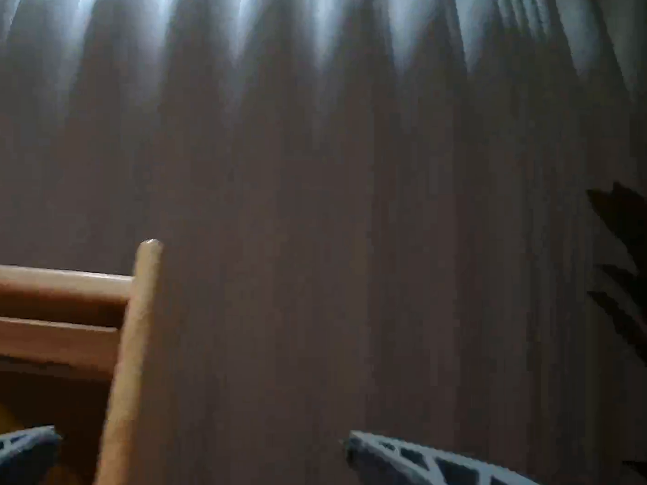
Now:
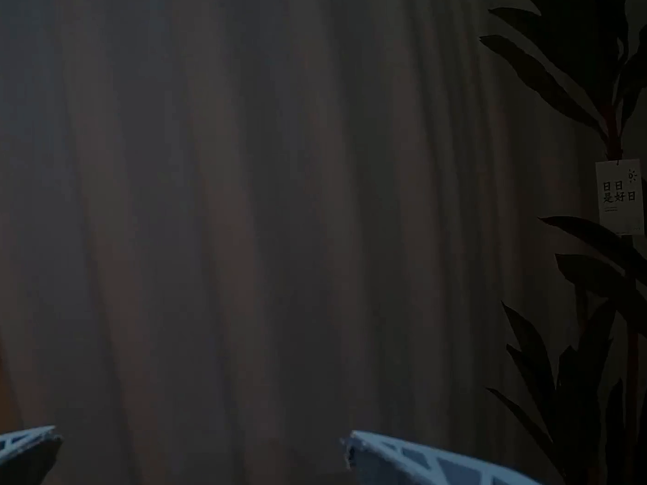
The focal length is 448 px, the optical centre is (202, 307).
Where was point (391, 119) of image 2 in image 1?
[498, 347]
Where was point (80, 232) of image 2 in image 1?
[206, 380]
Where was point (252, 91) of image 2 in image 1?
[381, 299]
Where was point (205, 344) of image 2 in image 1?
out of view
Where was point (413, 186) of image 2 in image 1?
[510, 409]
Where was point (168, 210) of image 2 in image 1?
[287, 382]
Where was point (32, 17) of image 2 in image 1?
[214, 198]
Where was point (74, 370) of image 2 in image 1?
out of view
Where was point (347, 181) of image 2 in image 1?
[451, 394]
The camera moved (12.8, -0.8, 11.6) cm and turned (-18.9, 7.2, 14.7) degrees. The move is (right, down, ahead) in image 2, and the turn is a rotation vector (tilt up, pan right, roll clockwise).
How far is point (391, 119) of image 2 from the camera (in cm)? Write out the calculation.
Match in image 1: (498, 347)
Lens distortion: too large to triangulate
Depth: about 90.2 cm
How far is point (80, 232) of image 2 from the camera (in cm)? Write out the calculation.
Match in image 1: (206, 380)
Lens distortion: small
With the camera's turn undone = (206, 380) rotated by (18.9, -7.2, -14.7) degrees = (149, 236)
Disparity in x = 149 - 80 = 69 px
Pixels from centre = 149 - 202 = -53 px
Depth = (focal length * move right - pixels from centre * move ahead) / disparity = (448 * 12.8 - (-53) * 11.6) / 69 = (5734.4 - (-614.8)) / 69 = 6349.2 / 69 = 92.0 cm
